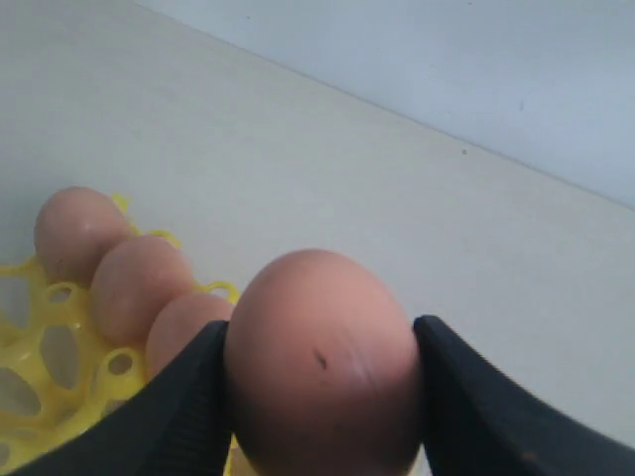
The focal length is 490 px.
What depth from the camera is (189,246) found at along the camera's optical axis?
0.979ft

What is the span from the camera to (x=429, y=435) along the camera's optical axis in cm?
10.5

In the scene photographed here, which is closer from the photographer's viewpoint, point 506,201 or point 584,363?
point 584,363

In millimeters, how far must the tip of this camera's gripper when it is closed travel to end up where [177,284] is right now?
105

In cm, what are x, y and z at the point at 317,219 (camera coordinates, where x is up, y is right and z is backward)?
(0.0, 0.1, -31.5)

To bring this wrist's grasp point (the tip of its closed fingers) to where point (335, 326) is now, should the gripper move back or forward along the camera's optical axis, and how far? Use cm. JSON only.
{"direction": "back", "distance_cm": 2.5}

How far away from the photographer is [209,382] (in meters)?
0.095

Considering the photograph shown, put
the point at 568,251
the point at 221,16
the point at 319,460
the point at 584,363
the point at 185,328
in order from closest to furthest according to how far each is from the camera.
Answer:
the point at 319,460 < the point at 185,328 < the point at 584,363 < the point at 568,251 < the point at 221,16

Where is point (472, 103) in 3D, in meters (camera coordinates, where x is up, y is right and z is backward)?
(0.081, 0.110, -0.344)

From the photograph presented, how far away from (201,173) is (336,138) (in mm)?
105

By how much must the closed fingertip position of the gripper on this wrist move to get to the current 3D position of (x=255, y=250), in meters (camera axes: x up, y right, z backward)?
(0.015, -0.038, -0.176)

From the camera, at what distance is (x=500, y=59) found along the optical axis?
31.3cm

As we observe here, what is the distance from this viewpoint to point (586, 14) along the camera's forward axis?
0.268 metres

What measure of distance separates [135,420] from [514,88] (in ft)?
1.022

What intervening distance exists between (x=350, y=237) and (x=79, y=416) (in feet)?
0.571

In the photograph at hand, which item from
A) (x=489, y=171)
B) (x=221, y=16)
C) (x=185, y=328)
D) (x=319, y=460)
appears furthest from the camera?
(x=221, y=16)

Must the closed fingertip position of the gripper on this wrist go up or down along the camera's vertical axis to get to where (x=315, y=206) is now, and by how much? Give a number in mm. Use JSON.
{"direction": "up", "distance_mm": 42}

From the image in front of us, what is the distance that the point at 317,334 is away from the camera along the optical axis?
0.310ft

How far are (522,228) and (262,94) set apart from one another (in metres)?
0.233

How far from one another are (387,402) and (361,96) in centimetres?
34.2

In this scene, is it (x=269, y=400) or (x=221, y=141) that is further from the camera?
(x=221, y=141)

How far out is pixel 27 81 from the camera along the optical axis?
42.5cm

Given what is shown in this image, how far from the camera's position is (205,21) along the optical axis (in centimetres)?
47.6

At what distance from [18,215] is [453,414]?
0.314 metres

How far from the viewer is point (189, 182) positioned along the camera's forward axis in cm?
33.8

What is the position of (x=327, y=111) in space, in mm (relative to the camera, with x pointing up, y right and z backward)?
(88, 10, -399)

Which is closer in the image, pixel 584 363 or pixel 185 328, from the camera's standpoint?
pixel 185 328
